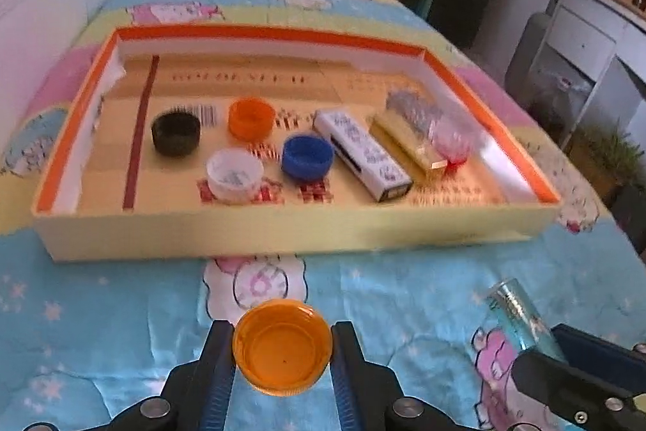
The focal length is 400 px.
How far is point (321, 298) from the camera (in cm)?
18.0
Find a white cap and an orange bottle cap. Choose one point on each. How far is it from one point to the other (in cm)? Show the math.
White cap: pixel (234, 174), depth ≈ 21.4 cm
Orange bottle cap: pixel (282, 353), depth ≈ 12.1 cm
Offset across the image ≈ 7.5 cm
Depth offset = 21.4 - 12.1 = 9.3 cm
Distance = sqrt(offset across the image^2 + depth offset^2) = sqrt(7.5^2 + 9.3^2) = 11.9 cm
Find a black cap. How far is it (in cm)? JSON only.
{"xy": [176, 133], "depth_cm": 22.5}
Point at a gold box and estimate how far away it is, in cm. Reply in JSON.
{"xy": [411, 148], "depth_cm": 24.5}
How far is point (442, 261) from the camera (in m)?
0.205
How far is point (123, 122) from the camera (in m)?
0.240
